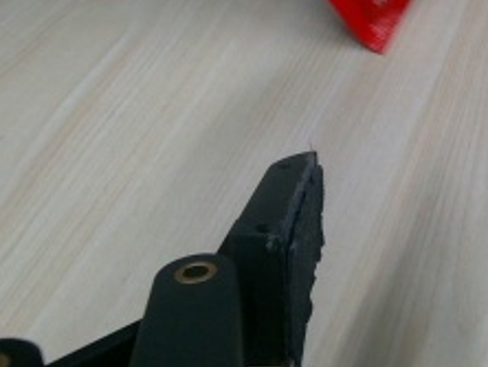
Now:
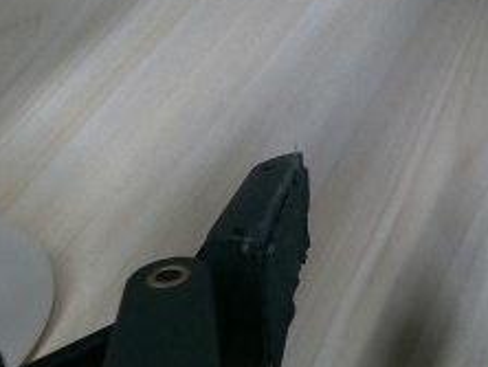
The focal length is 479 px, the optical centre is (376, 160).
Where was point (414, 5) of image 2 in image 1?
[355, 228]
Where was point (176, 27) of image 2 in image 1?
[65, 281]
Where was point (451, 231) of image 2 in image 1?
out of view
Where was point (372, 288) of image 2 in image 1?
out of view
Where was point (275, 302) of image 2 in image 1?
on the gripper
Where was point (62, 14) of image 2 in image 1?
out of view
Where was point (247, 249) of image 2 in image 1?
on the gripper
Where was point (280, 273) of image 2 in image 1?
on the gripper
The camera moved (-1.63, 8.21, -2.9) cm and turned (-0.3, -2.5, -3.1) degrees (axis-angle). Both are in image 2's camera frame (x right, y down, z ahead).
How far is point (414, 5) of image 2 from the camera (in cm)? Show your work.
Same point in image 1: (355, 228)
Lens distortion: small
Corrected for the turn = (355, 228) rotated by (0.3, 2.5, 3.1) degrees = (372, 225)
Shift in y = 225 - 5 = 220 px
Pixels from centre = 225 - 160 = 65 px
Depth = (focal length * move down - pixels from centre * move ahead) / shift = (479 * 8.21 - 65 * (-2.9)) / 220 = (3932.59 - (-188.5)) / 220 = 4121.09 / 220 = 18.7 cm
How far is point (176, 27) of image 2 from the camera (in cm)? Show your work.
Same point in image 1: (65, 281)
Lens distortion: small
Corrected for the turn = (65, 281) rotated by (0.3, 2.5, 3.1) degrees = (88, 259)
Shift in y = 259 - 27 = 232 px
Pixels from centre = 259 - 160 = 99 px
Depth = (focal length * move down - pixels from centre * move ahead) / shift = (479 * 8.21 - 99 * (-2.9)) / 232 = (3932.59 - (-287.1)) / 232 = 4219.69 / 232 = 18.2 cm
